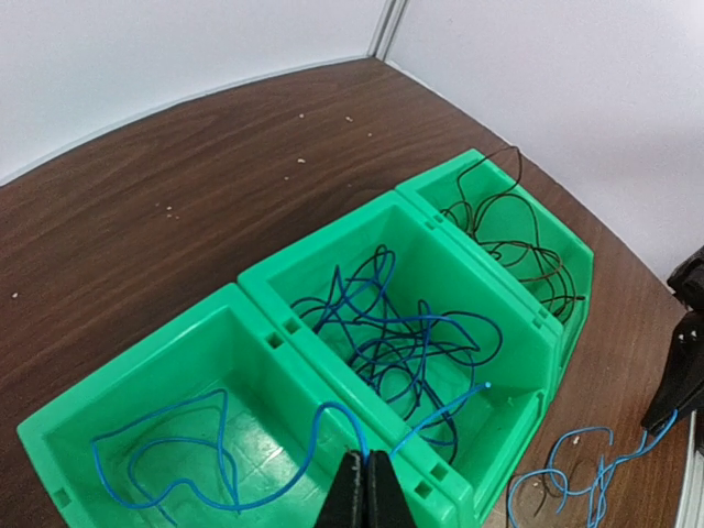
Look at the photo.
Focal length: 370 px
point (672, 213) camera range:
43 cm
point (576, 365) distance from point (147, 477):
35 cm
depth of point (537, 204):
29 cm
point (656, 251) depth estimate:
48 cm
